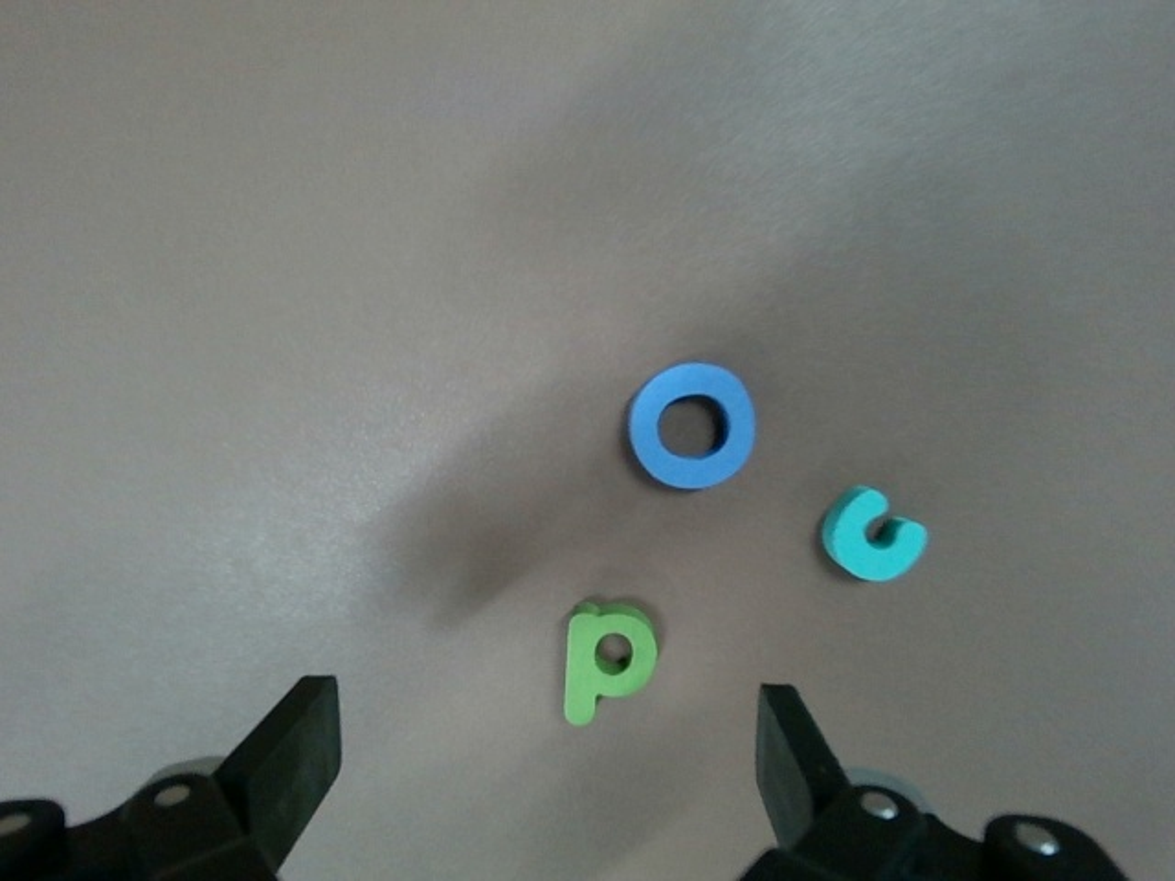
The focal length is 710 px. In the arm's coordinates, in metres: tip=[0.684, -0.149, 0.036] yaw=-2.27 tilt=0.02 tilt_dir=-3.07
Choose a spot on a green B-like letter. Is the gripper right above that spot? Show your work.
Green B-like letter: pixel (597, 678)
Spot straight below the gripper: (555, 656)
Error right in the image ≈ 0.012 m
Error up in the image ≈ -0.003 m
Image right, in the arm's axes = (cos(yaw), sin(yaw)) = (cos(-2.27), sin(-2.27)) = (-0.644, -0.765)
Image up, in the arm's axes = (-sin(yaw), cos(yaw)) = (0.765, -0.644)
Move = error right × image right + error up × image up = 0.012 × (-0.644, -0.765) + (-0.003) × (0.765, -0.644) = (-0.010, -0.007) m
New position = tip + move = (0.684, -0.149) + (-0.010, -0.007) = (0.674, -0.156) m
Distance to move = √((-0.010)² + (-0.007)²) = 0.012 m
Lined up (within 0.02 m)? 0.012 < 0.02, so yes
